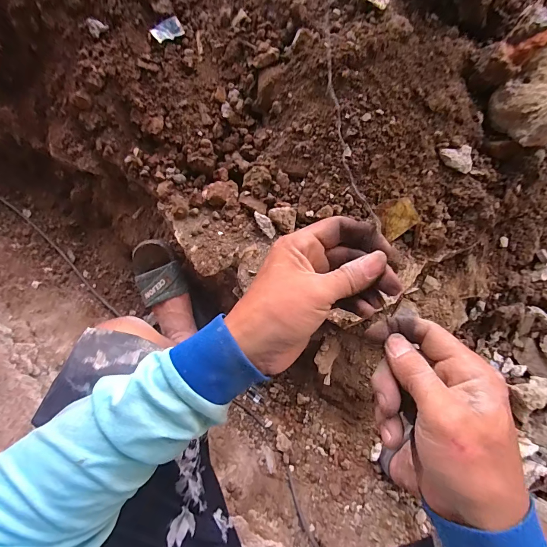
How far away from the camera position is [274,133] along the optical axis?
633 mm

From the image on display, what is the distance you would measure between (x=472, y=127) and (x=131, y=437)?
724mm

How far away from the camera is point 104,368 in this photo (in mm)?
287

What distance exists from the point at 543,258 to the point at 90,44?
103.5 centimetres

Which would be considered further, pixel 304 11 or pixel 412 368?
pixel 304 11

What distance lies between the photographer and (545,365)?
2.512 feet

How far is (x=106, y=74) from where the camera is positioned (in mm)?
619

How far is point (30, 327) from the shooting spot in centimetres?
69.6

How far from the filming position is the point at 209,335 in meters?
0.222

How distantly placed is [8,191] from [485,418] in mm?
1291

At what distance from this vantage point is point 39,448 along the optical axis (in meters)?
0.215

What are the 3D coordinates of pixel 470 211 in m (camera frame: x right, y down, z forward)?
(0.372, -0.117, 0.621)

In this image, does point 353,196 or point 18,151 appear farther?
point 18,151

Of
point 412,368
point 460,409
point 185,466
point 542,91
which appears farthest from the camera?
point 542,91

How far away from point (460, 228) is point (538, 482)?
0.589m

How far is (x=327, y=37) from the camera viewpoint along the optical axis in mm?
568

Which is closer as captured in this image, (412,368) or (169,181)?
(412,368)

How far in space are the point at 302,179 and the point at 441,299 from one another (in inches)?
14.13

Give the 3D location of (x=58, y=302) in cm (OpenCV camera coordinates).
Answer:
(-54.1, 7.4, 82.1)

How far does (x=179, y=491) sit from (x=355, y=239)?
31.1 cm

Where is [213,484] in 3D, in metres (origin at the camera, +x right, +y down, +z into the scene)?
(-0.074, 0.260, 0.398)

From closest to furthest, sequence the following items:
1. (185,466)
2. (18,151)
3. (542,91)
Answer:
(185,466) → (542,91) → (18,151)

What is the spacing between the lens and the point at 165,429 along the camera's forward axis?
218mm
